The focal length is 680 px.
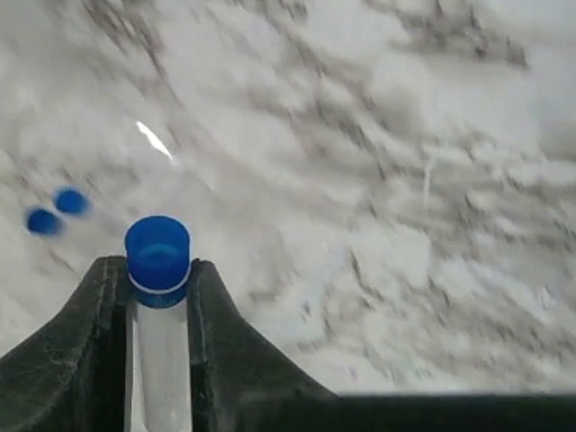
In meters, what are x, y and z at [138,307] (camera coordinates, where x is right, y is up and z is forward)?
(-0.030, -0.018, 0.133)

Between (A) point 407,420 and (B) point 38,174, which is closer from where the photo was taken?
(A) point 407,420

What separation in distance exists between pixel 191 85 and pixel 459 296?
0.19 meters

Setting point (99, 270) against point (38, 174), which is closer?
point (99, 270)

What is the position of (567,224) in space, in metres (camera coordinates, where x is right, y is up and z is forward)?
(0.134, -0.004, 0.354)

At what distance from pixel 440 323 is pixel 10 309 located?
0.803ft

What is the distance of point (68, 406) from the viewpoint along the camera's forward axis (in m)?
0.07

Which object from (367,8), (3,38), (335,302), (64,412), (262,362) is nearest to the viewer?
(64,412)

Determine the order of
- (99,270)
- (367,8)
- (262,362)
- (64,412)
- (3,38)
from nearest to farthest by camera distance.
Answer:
(64,412), (262,362), (99,270), (367,8), (3,38)

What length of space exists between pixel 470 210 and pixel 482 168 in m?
0.02

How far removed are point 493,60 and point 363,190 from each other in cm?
9.6

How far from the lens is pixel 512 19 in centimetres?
37.6

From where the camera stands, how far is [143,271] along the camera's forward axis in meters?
0.13

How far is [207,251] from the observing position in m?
0.38

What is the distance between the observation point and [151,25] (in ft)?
1.35

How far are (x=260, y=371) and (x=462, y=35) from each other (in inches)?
12.94

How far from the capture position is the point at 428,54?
380 millimetres

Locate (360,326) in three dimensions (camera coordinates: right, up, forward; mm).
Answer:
(36, -56, 361)

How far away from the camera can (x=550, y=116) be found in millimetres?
364

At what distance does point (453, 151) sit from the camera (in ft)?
1.21

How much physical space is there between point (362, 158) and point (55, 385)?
1.014 feet

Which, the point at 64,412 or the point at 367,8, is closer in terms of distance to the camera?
the point at 64,412

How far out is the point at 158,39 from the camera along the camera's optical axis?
0.41 meters
